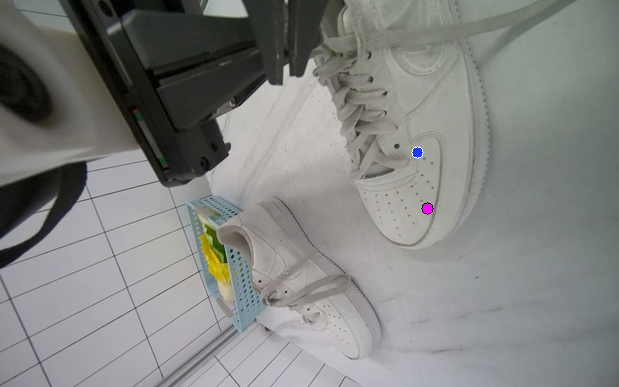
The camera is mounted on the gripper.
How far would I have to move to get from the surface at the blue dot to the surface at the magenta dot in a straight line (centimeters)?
about 4.5cm

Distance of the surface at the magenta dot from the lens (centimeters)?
about 17.4cm

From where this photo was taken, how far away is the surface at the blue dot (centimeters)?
about 16.0cm

